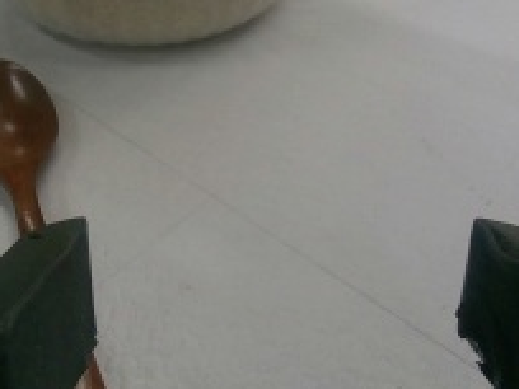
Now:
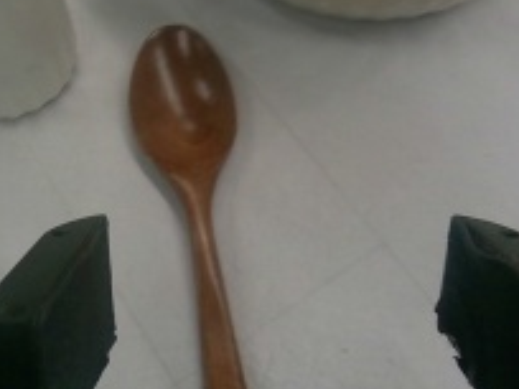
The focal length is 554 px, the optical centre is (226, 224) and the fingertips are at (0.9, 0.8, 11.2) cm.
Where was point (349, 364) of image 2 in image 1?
[195, 299]
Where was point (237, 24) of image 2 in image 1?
[55, 66]
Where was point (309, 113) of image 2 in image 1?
[129, 116]
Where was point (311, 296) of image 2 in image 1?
[148, 249]
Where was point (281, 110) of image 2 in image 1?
[102, 118]
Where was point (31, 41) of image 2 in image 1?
out of view
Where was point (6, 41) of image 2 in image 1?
out of view
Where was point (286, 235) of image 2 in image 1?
[117, 206]
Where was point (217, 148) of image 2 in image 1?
[41, 146]
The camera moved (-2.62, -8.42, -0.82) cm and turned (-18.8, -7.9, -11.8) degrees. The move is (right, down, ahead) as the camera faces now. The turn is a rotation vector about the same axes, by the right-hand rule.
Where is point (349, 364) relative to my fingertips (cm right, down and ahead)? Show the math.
Same point in image 1: (195, 299)
Lens distortion: small
Without the rotation = (195, 299) rotated by (18.8, 7.9, 11.8) degrees = (276, 116)
Parallax in y = 116 - 364 = -248 px
Pixels from centre = 116 - 224 = -108 px
Depth = (focal length * move down - pixels from centre * move ahead) / parallax = (554 * (-8.42) - (-108) * (-0.82)) / (-248) = (-4664.68 - 88.56) / (-248) = -4753.24 / (-248) = 19.2 cm
Right of the camera = (x - centre x) * depth / focal length = (349 - 226) * 19.2 / 554 = 4.3 cm
Down from the camera = (y - centre y) * depth / focal length = (364 - 224) * 19.2 / 554 = 4.9 cm
Offset = (right, down, depth) - fingertips = (4.3, 4.9, 19.2) - (0.9, 0.8, 11.2) = (3.4, 4.1, 8.0) cm
Between the fingers? no
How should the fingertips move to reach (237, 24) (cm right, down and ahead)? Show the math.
Same point in image 1: (55, 66)
Lens distortion: small
Without the rotation = (55, 66) rotated by (18.8, 7.9, 11.8) degrees = (174, -180)
Parallax in y = -180 - 24 = -204 px
Pixels from centre = -180 - 224 = -404 px
Depth = (focal length * move down - pixels from centre * move ahead) / parallax = (554 * (-8.42) - (-404) * (-0.82)) / (-204) = (-4664.68 - 331.28) / (-204) = -4995.96 / (-204) = 24.5 cm
Right of the camera = (x - centre x) * depth / focal length = (237 - 226) * 24.5 / 554 = 0.5 cm
Down from the camera = (y - centre y) * depth / focal length = (24 - 224) * 24.5 / 554 = -8.8 cm
Offset = (right, down, depth) - fingertips = (0.5, -8.8, 24.5) - (0.9, 0.8, 11.2) = (-0.4, -9.6, 13.3) cm
Between the fingers? no
